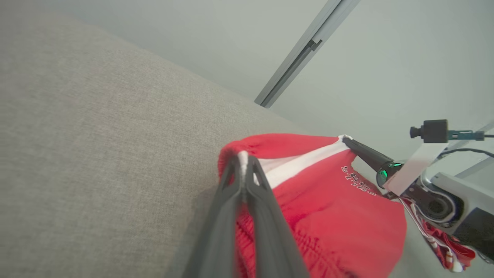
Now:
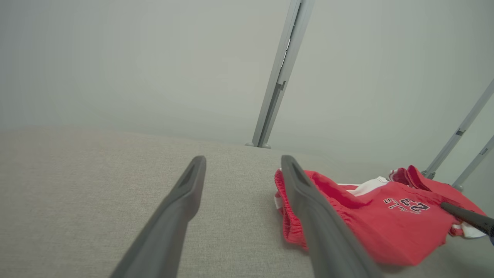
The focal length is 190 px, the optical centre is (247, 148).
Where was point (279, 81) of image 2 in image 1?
[314, 38]
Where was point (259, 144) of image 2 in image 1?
[260, 105]
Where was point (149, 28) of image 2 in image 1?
out of view
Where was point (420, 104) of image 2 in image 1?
[424, 119]
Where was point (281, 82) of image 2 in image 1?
[316, 40]
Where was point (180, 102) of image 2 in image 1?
[184, 15]
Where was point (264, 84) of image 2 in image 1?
[297, 35]
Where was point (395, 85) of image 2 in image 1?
[416, 93]
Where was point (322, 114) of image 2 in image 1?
[338, 95]
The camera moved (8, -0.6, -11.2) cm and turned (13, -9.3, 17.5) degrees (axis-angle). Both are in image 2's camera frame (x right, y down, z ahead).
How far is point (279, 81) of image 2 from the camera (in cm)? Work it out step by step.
Match in image 1: (314, 38)
Lens distortion: small
With the camera's turn undone = (314, 38) rotated by (-13, 9.3, -17.5) degrees = (312, 67)
Parallax in x = 312 - 279 = 33 px
Pixels from centre = 312 - 247 = 65 px
Depth = (focal length * move right - pixels from centre * move ahead) / parallax = (190 * 8 - 65 * (-11.2)) / 33 = (1520 - (-728)) / 33 = 2248 / 33 = 68.1 cm
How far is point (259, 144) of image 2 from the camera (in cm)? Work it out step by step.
Match in image 1: (260, 105)
Lens distortion: small
With the camera's turn undone = (260, 105) rotated by (-13, 9.3, -17.5) degrees = (283, 141)
Parallax in x = 283 - 259 = 24 px
Pixels from centre = 283 - 247 = 36 px
Depth = (focal length * move right - pixels from centre * move ahead) / parallax = (190 * 8 - 36 * (-11.2)) / 24 = (1520 - (-403.2)) / 24 = 1923.2 / 24 = 80.1 cm
